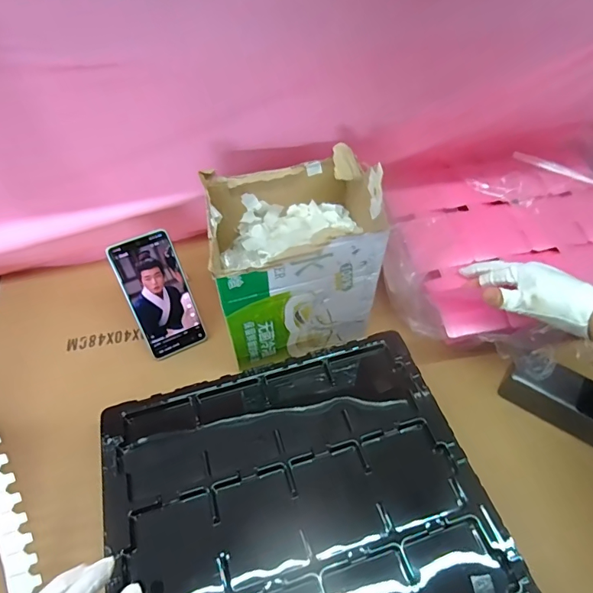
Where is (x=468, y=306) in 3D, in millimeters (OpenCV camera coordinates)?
(219, 13, 549)

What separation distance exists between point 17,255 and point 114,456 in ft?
1.131

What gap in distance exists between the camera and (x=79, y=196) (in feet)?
1.936

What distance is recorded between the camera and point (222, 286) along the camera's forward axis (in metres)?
0.440

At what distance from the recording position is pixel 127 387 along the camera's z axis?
0.586m

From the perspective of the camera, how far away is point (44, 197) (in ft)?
1.897

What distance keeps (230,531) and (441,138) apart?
0.651m

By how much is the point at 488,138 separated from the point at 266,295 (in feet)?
1.727

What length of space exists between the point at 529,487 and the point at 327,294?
0.322m

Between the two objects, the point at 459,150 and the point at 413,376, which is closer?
the point at 413,376

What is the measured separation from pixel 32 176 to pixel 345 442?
0.510 metres

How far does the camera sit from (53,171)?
0.558 meters

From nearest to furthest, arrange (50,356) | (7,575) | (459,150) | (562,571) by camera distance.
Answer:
(7,575), (562,571), (50,356), (459,150)

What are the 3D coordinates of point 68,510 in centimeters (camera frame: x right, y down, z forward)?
(-26.2, 24.6, 49.6)

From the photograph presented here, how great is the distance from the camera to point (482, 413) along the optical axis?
0.546 metres

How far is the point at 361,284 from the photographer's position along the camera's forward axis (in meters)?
0.506

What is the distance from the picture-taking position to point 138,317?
576 millimetres

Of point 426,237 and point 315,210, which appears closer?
point 315,210

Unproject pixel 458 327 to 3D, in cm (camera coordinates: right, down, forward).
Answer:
(20.1, 3.8, 53.5)

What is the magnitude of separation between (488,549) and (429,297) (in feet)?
0.944

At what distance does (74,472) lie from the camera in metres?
0.521

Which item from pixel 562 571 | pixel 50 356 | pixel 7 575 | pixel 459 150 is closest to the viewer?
pixel 7 575
